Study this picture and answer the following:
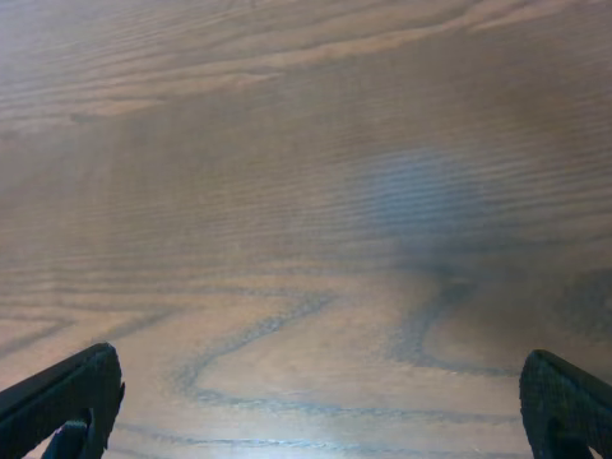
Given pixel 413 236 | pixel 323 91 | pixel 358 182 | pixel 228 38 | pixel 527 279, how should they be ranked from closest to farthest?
pixel 527 279 < pixel 413 236 < pixel 358 182 < pixel 323 91 < pixel 228 38

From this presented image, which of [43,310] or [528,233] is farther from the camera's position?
[43,310]

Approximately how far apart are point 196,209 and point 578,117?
257 millimetres

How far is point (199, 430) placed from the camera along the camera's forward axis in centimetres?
24.6

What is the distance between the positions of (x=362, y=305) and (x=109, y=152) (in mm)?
251

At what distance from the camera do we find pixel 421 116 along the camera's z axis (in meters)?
0.28

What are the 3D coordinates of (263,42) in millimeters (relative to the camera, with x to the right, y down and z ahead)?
(-35, -156, 343)

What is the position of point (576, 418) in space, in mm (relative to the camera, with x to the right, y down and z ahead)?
(49, 34, 73)

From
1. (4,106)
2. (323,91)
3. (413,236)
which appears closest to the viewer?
(413,236)

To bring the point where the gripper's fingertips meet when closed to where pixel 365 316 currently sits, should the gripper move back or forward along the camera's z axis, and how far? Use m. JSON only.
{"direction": "forward", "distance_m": 0.146}

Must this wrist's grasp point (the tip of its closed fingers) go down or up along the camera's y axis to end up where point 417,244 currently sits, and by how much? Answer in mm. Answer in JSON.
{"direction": "up", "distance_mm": 26}

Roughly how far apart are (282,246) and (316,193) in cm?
4.3

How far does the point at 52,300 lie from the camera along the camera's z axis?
31.3cm

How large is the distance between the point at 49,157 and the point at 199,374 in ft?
0.82

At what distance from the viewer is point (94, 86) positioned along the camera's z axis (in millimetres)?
387

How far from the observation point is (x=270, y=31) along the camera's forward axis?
34.6cm

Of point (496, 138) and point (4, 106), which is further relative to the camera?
point (4, 106)

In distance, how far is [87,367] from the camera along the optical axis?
8.4 cm

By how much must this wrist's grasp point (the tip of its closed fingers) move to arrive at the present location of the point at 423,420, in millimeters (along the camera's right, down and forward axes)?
(59, 65, 119)

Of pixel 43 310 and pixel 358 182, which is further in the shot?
pixel 43 310

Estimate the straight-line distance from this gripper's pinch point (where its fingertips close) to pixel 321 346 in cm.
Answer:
15.1

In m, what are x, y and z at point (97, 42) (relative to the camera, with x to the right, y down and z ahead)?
(-0.206, -0.185, 0.410)

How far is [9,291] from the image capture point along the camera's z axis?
32.9 cm

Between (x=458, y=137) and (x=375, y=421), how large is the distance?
0.586 feet

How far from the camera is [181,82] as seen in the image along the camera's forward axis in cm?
35.5

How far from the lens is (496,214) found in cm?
23.9

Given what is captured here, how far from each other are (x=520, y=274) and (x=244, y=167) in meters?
0.20
